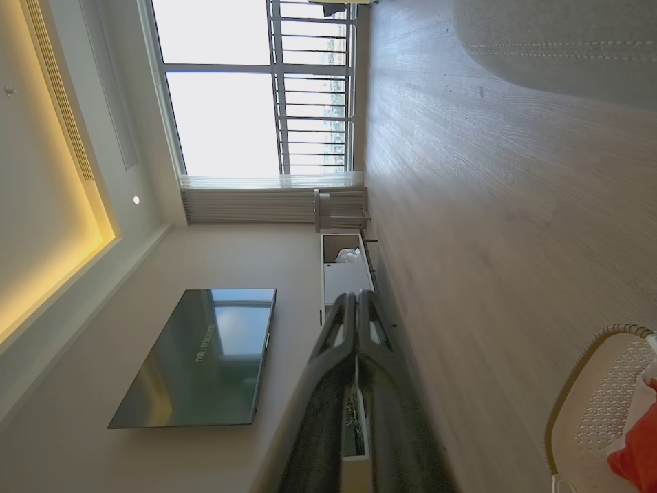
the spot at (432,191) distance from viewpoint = 143.2 centimetres
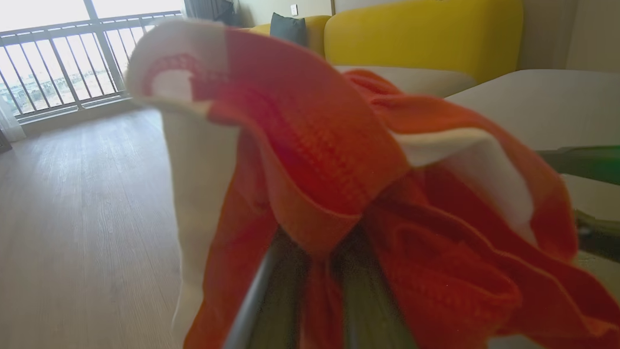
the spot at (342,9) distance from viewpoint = 192.8 centimetres
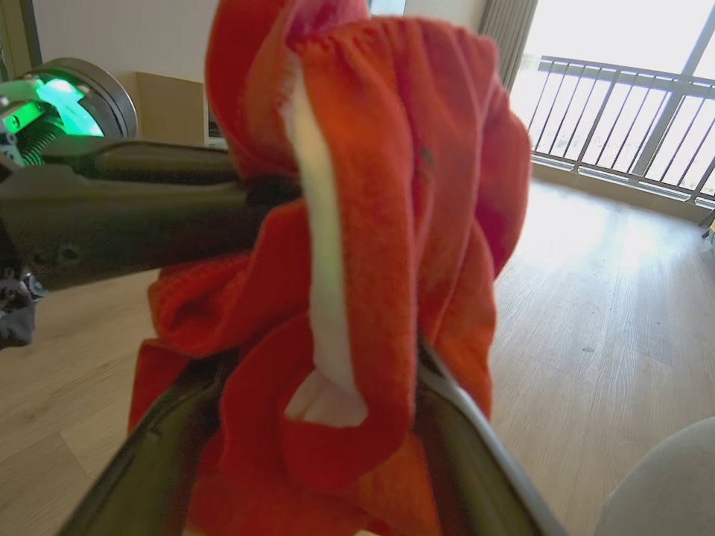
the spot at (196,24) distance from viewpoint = 136.8 centimetres
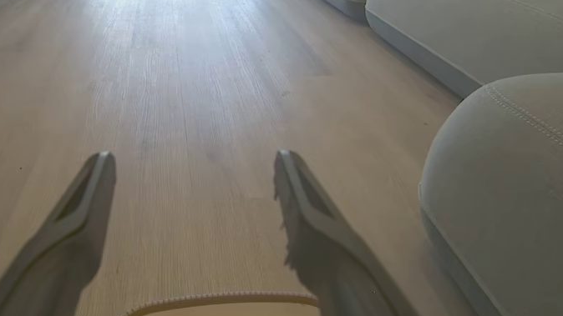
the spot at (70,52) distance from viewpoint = 139.4 centimetres
